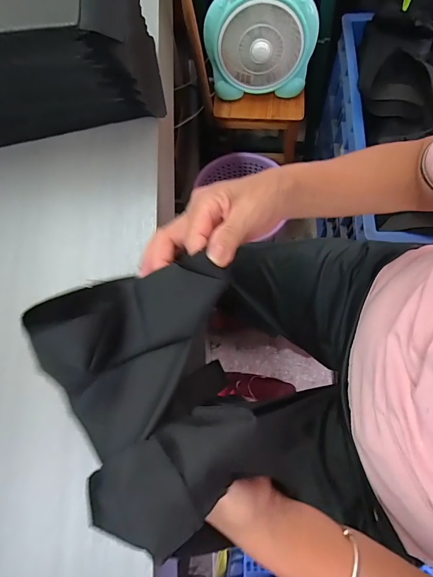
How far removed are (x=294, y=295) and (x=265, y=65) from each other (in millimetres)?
544

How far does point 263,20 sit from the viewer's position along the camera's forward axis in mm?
720

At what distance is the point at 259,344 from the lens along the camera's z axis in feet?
3.613

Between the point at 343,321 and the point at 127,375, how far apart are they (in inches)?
13.57

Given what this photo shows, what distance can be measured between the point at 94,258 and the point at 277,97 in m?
0.659

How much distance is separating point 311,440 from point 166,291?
31.1cm

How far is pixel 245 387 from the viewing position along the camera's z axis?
102.6 cm

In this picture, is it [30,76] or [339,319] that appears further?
[339,319]

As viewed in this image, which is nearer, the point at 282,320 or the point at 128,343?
the point at 128,343

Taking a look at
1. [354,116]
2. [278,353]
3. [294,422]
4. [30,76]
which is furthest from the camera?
[278,353]

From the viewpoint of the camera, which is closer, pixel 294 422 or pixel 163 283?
pixel 163 283

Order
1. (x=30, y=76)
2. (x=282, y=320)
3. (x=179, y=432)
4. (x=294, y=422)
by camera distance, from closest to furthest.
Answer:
(x=179, y=432) → (x=30, y=76) → (x=294, y=422) → (x=282, y=320)

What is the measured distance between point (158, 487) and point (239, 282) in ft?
1.325

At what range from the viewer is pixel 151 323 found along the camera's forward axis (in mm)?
281

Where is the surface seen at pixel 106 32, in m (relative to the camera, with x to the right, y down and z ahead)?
(-0.111, -0.260, 0.362)

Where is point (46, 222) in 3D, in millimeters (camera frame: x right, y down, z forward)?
(-220, -86, 470)

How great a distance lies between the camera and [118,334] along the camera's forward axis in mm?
283

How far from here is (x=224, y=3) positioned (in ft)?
2.316

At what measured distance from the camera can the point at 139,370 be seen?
10.74 inches

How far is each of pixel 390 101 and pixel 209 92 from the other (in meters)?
0.401

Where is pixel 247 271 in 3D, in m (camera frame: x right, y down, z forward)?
(0.053, -0.029, 0.593)

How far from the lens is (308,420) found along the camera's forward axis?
487mm

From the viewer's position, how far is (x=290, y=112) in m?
0.850
